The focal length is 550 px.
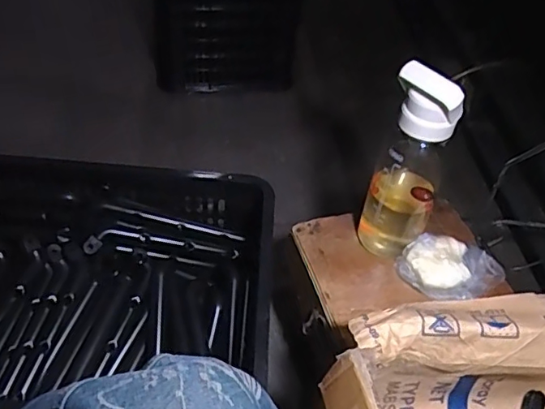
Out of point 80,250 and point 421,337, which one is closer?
point 421,337

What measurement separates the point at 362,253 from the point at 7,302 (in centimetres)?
46.8

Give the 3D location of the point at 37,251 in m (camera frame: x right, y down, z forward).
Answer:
(-0.308, 0.062, 0.722)

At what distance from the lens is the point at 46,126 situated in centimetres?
134.0

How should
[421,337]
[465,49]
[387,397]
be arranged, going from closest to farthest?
[421,337] < [387,397] < [465,49]

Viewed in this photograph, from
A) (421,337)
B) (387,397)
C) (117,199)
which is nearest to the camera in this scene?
(421,337)

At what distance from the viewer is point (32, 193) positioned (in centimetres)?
79.1

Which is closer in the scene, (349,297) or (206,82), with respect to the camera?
(349,297)

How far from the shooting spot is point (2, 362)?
0.662 m

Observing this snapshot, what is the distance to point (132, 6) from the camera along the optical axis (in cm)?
116.3

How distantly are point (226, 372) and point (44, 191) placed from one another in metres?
0.476

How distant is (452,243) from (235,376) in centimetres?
41.0

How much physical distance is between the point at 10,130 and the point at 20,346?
83.3 centimetres

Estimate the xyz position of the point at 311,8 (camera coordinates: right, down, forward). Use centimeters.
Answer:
(9.2, -45.6, 128.2)

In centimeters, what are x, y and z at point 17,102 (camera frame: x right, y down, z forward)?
(-61.7, -24.6, 133.0)

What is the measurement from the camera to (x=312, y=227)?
80.6cm

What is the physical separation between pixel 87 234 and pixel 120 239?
4.3 cm

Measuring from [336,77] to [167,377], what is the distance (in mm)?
1232

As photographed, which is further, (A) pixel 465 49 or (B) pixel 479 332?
(A) pixel 465 49

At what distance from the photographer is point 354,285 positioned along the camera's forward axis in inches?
28.81

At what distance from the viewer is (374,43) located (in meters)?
1.503

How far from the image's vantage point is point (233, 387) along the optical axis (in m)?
0.427

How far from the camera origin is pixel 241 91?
139.3 cm
